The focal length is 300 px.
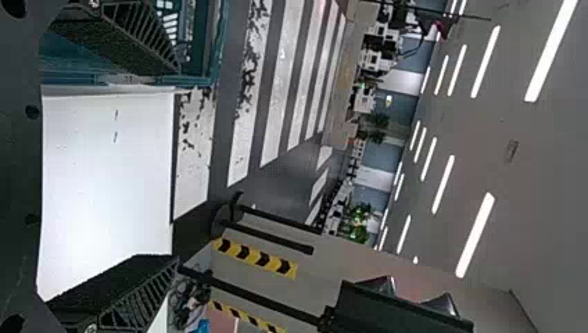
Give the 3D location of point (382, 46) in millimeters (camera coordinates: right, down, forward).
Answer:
(2479, -3351, 8454)

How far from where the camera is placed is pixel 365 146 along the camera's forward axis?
47.945 ft

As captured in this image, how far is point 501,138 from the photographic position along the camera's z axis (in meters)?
3.902

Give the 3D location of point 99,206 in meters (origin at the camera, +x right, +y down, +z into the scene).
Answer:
(-0.320, 0.067, 0.489)

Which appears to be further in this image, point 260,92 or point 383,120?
point 383,120

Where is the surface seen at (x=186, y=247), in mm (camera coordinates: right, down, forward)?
(-820, 630, 2286)

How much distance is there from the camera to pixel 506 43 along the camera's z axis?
15.090 feet

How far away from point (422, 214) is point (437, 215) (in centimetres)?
136.2

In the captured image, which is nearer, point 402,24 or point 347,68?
point 347,68

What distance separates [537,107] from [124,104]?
400.1cm

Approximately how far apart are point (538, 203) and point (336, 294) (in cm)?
204.6

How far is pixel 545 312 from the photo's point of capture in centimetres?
226.8

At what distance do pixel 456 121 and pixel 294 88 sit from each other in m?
4.271

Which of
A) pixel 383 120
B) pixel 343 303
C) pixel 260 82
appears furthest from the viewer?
pixel 383 120

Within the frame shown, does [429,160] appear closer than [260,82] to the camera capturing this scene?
No

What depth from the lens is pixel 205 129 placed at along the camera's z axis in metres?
2.131

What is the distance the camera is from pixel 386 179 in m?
14.544

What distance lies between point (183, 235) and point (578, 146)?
3188 millimetres

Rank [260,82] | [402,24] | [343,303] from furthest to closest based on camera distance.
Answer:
1. [402,24]
2. [260,82]
3. [343,303]

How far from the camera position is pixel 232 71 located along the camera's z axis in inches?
89.47

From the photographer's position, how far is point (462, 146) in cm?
545.9

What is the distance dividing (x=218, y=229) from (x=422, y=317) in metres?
1.744

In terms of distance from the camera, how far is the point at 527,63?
12.171ft
